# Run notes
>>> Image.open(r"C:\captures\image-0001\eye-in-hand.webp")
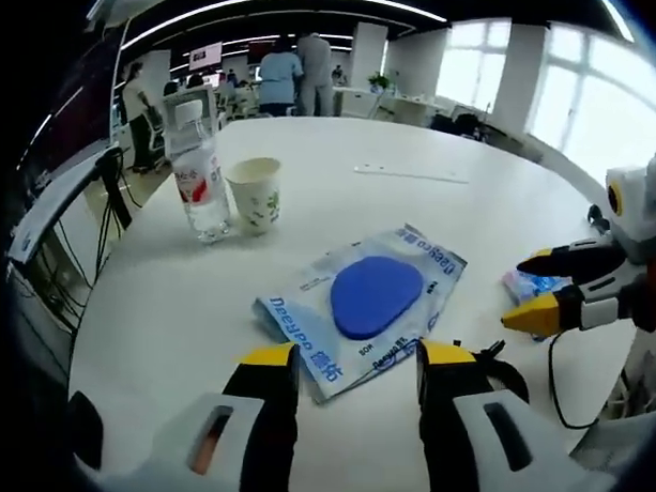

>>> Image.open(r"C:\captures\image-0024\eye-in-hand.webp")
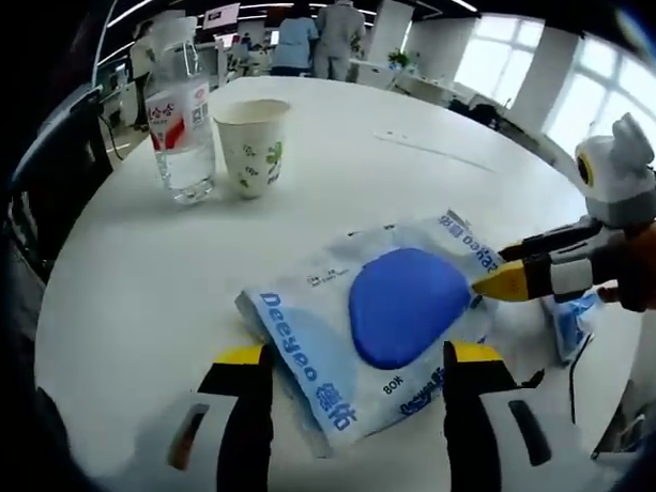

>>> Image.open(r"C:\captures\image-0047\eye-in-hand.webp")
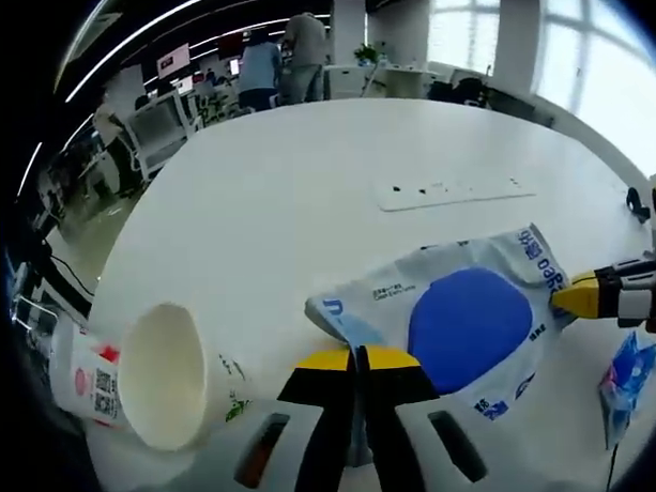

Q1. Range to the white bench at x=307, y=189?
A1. approx. 11.2 inches

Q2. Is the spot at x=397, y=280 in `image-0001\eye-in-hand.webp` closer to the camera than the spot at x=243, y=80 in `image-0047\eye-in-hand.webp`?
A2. yes

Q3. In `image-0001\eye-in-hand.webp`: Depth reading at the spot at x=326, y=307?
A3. approx. 8.1 inches

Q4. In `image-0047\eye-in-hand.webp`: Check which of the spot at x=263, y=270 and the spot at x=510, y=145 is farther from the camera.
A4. the spot at x=510, y=145

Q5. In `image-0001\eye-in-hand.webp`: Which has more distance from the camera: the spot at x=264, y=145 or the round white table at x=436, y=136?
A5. the round white table at x=436, y=136

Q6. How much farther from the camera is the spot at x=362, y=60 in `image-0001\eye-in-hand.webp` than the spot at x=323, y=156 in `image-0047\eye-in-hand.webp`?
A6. 143.6 inches

